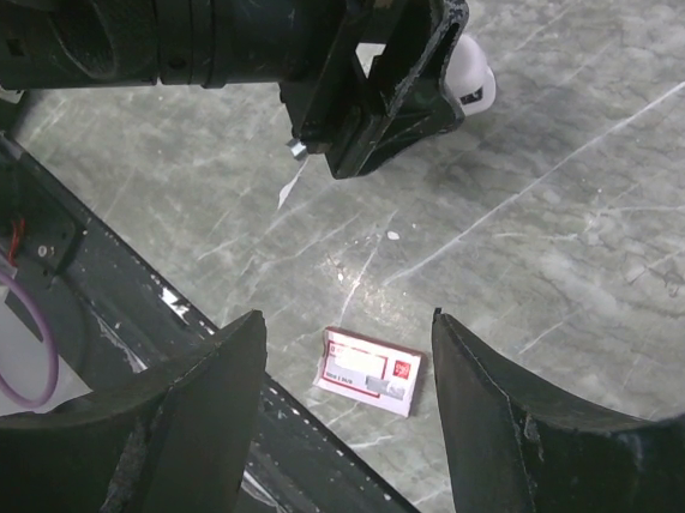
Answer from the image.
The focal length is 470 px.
Quick one: how much further out is the spot at pixel <478, 332> than the spot at pixel <545, 422> (cm)? Answer in a sentence. -> Along the optical axis, the spot at pixel <478, 332> is offset behind the spot at pixel <545, 422> by 21.9cm.
So how far away from us is the spot at pixel <558, 76> in this picture (cm)? Answer in a sentence. -> The camera is separated from the spot at pixel <558, 76> by 26.8cm.
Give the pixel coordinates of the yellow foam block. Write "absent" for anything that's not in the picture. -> absent
